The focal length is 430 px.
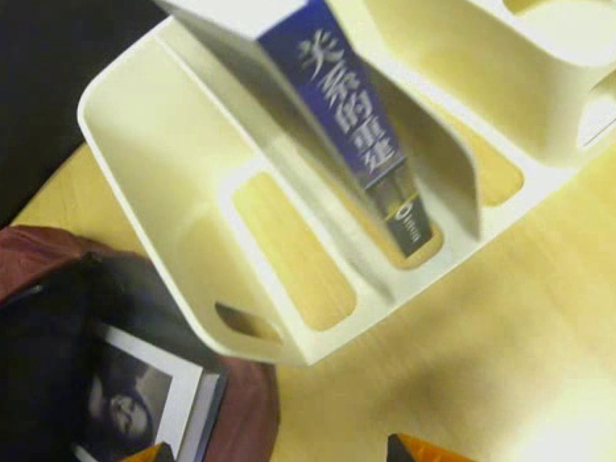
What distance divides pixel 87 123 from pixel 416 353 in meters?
0.301

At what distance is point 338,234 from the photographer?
13.04 inches

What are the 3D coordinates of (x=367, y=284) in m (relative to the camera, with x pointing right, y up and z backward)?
(0.046, -0.046, -0.319)

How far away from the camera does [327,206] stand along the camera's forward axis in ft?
1.184

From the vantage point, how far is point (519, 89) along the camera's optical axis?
0.248 metres

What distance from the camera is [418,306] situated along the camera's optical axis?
300mm

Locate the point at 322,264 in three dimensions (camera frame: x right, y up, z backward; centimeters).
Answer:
(1.2, -3.1, -34.1)

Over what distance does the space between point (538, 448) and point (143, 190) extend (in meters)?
0.343

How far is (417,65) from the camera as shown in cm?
35.8

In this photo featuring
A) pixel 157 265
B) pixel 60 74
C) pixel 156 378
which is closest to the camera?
pixel 157 265

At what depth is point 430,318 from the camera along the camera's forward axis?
294mm

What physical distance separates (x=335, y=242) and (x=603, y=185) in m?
0.222

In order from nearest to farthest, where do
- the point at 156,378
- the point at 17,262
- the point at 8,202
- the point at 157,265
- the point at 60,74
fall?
the point at 157,265 → the point at 156,378 → the point at 17,262 → the point at 60,74 → the point at 8,202

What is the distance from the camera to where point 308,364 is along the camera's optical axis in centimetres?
31.0

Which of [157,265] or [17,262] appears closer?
[157,265]

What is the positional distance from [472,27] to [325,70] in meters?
0.163

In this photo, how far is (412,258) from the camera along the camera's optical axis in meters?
0.315

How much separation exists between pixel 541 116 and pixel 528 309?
150mm

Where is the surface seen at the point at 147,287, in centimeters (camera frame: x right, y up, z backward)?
(-13.5, -5.2, -33.4)

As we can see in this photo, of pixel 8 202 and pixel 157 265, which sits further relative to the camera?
pixel 8 202

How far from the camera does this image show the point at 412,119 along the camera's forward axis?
0.227m

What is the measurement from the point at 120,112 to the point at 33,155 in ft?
1.158
